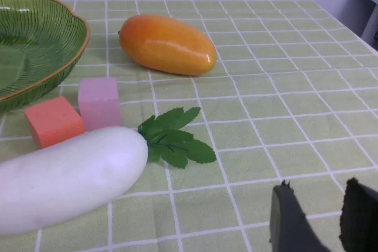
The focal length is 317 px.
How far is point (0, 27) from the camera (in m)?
0.41
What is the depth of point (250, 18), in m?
0.52
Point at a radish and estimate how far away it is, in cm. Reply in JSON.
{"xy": [54, 180], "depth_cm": 20.0}
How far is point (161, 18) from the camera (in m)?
0.37
